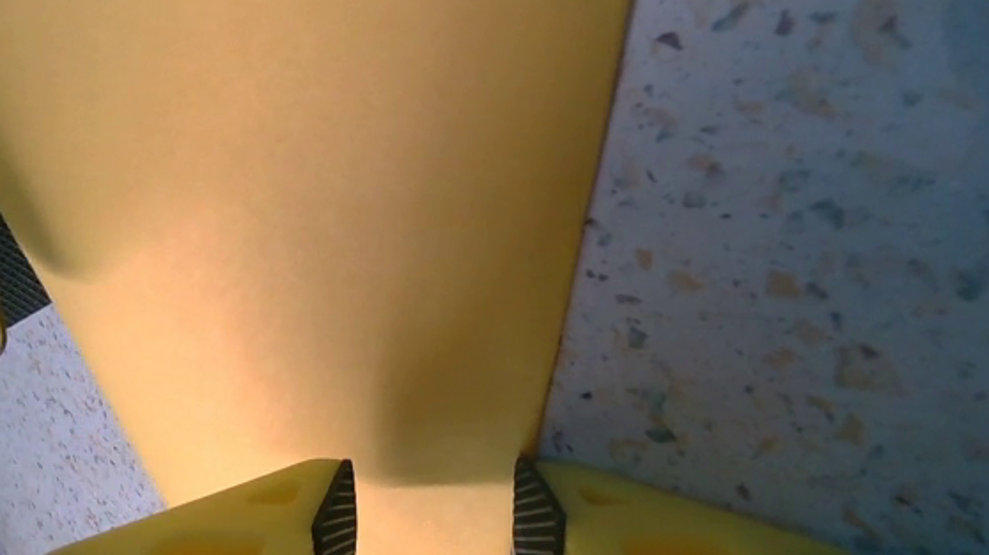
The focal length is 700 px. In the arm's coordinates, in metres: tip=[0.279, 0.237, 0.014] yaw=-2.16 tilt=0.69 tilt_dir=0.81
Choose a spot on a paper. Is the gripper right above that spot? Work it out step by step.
Paper: pixel (302, 70)
Where the gripper would land: (468, 468)
Error right in the image ≈ -0.022 m
Error up in the image ≈ 0.054 m
Image right, in the arm's axes = (cos(yaw), sin(yaw)) = (cos(-2.16), sin(-2.16)) = (-0.556, -0.831)
Image up, in the arm's axes = (-sin(yaw), cos(yaw)) = (0.831, -0.556)
Move = error right × image right + error up × image up = -0.022 × (-0.556, -0.831) + 0.054 × (0.831, -0.556) = (0.057, -0.012) m
Goal = tip + move = (0.279, 0.237) + (0.057, -0.012) = (0.336, 0.225) m
Distance to move = √(0.057² + (-0.012)²) = 0.058 m
Lined up (within 0.02 m)? 0.058 ≥ 0.02, so no
